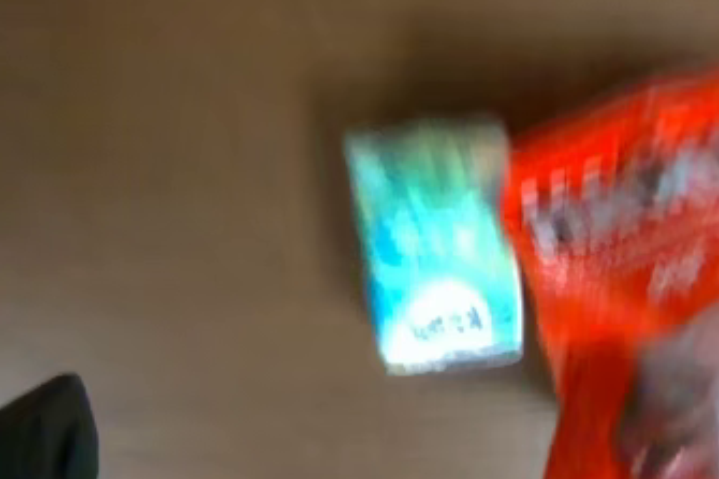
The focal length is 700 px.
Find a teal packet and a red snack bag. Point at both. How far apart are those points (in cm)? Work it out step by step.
Teal packet: pixel (426, 168), depth ≈ 21.1 cm
Red snack bag: pixel (644, 200), depth ≈ 21.8 cm
Offset in the image plane ≈ 6.9 cm
Depth offset = 21.8 − 21.1 = 0.7 cm
Total distance = √(offset in the image plane² + depth offset²) = √(6.9² + 0.7²) = 6.9 cm
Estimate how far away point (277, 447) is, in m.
0.27
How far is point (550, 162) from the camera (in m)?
0.21
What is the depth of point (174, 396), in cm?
25.7
